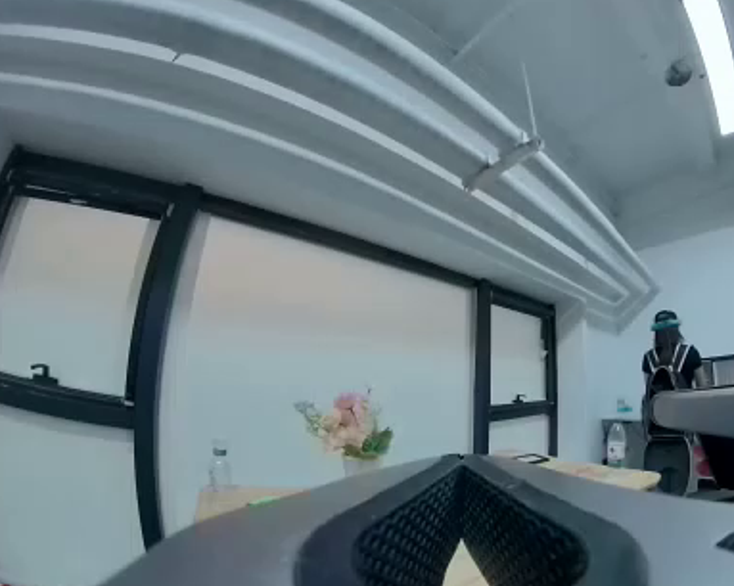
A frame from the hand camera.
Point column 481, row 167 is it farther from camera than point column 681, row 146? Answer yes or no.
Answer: No
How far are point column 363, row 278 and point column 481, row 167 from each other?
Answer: 0.82 m
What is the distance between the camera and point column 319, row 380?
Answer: 1.37 m
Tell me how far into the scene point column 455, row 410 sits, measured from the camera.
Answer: 1.64 m
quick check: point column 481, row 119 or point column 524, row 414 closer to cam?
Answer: Point column 481, row 119
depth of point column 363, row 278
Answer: 1.59 m
